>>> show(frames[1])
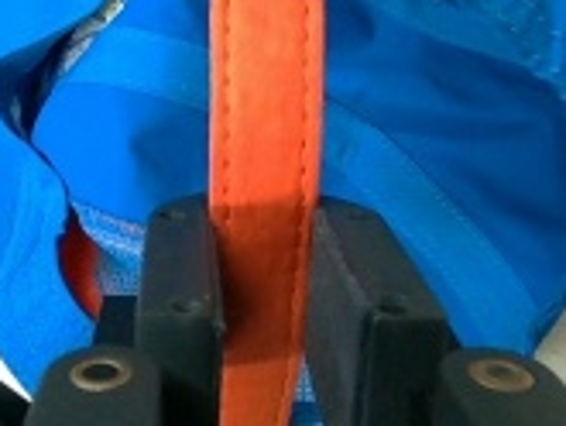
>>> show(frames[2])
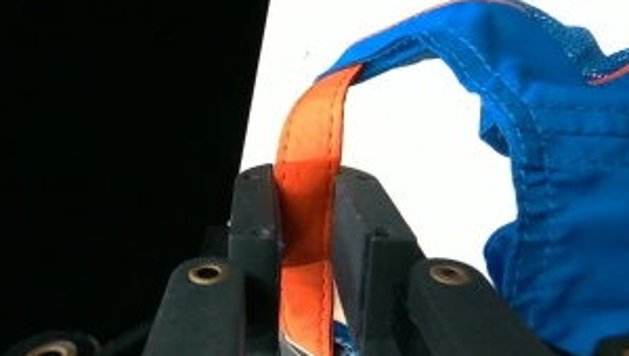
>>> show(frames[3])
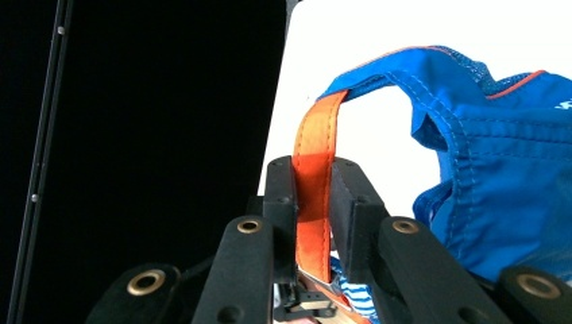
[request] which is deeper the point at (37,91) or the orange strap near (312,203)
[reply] Looks like the point at (37,91).
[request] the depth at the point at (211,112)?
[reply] 121.1 cm, roughly.
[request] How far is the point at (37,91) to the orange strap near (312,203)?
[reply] Estimated: 108.2 cm.
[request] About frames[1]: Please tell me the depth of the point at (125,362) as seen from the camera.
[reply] That's 7.3 cm.
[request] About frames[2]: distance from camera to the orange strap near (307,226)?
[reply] Roughly 12.1 cm from the viewpoint.
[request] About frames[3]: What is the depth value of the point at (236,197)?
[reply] Estimated at 133.2 cm.
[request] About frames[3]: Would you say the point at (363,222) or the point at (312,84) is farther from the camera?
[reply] That would be the point at (312,84).
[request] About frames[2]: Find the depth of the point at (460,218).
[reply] Roughly 43.9 cm.
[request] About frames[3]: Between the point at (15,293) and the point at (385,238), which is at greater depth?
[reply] the point at (15,293)
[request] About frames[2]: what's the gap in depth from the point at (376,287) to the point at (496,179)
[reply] Just about 33.4 cm.
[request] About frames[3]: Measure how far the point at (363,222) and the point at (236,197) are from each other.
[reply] approx 128.5 cm
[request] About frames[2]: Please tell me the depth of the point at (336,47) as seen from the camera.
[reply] It's about 57.3 cm away.
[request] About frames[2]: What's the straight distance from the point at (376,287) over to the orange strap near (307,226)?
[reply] Estimated: 4.1 cm.
